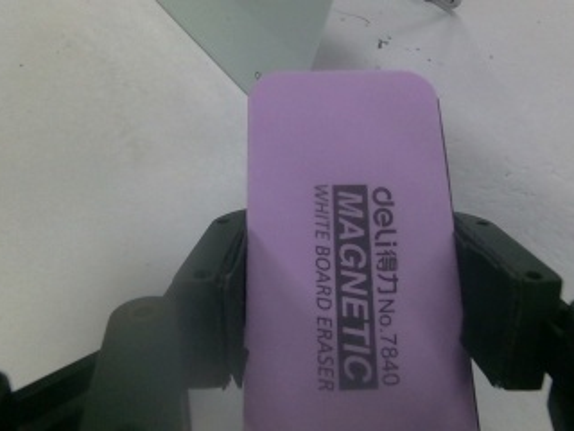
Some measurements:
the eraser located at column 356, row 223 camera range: 8.8 cm
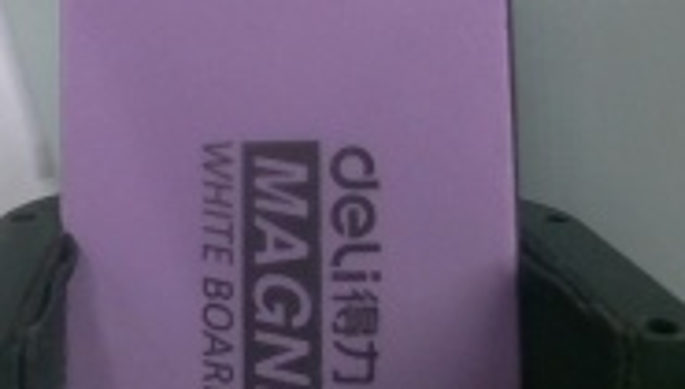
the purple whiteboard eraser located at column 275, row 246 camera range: 8.5 cm
